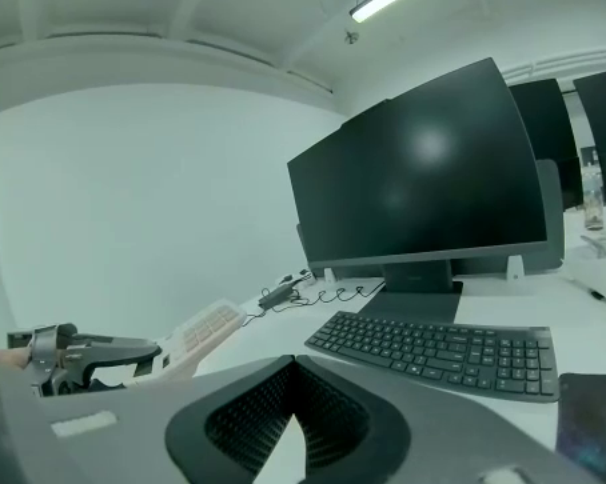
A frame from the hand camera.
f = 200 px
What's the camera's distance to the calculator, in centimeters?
approximately 20.6 cm

